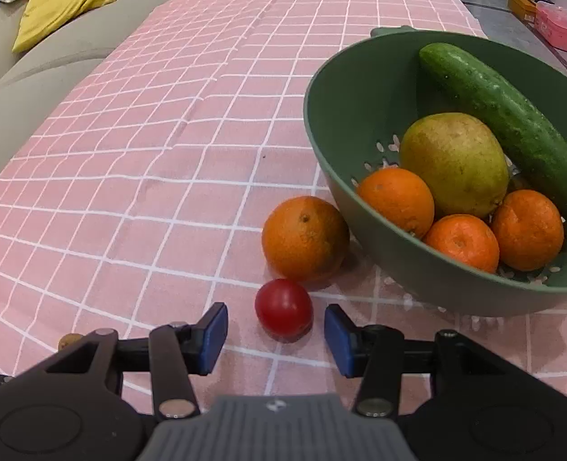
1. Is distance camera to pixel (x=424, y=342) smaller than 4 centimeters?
No.
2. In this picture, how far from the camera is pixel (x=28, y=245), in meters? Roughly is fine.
0.25 meters.
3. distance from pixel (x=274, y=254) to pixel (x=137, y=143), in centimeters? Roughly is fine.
21 centimeters.
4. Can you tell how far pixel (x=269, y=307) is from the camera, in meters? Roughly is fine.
0.16 meters.
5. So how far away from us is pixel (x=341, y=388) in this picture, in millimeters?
153 millimeters.
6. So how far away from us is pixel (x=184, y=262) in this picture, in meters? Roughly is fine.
0.21 meters.
